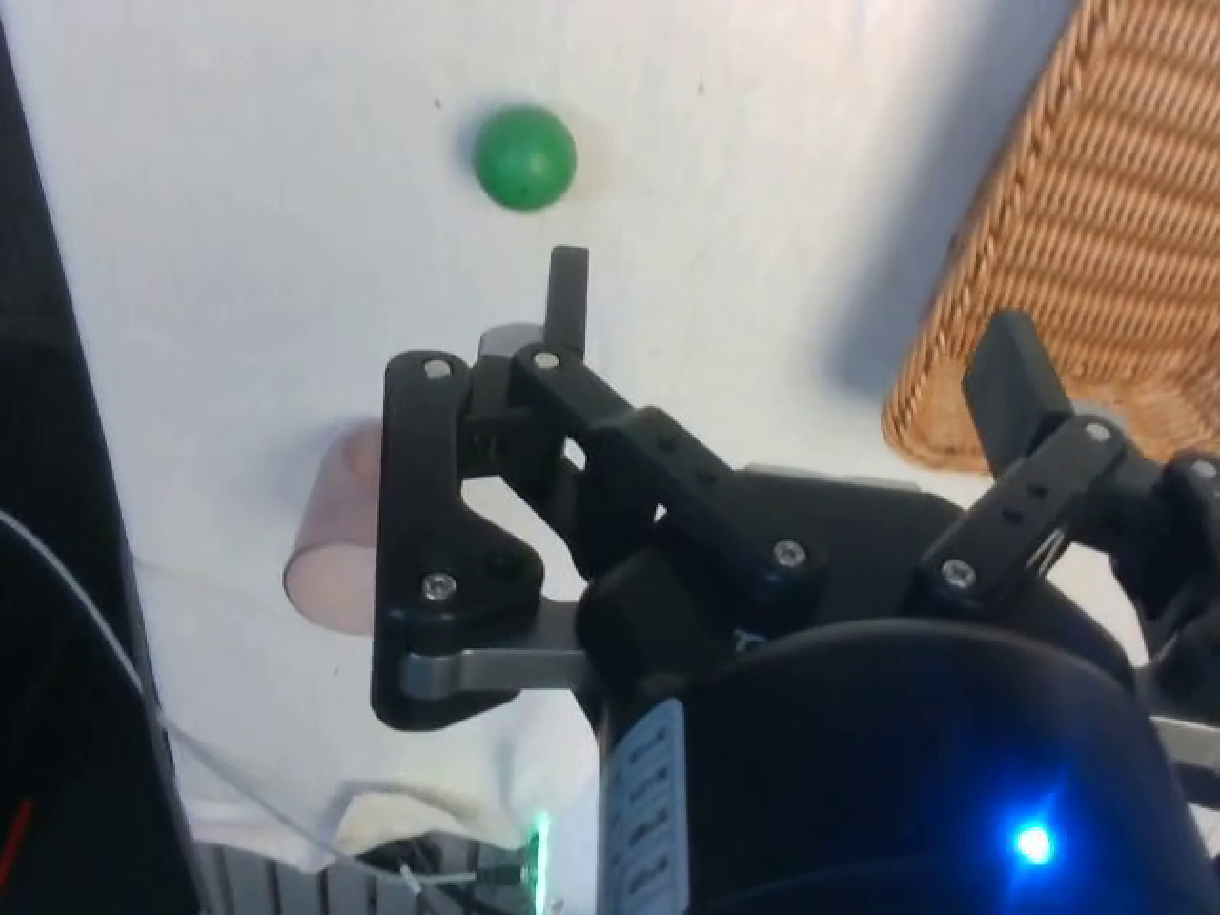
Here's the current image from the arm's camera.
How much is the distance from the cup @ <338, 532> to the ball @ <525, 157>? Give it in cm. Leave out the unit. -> 19.9
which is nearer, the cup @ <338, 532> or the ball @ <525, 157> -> ball
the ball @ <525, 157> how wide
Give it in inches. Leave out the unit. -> 1.7
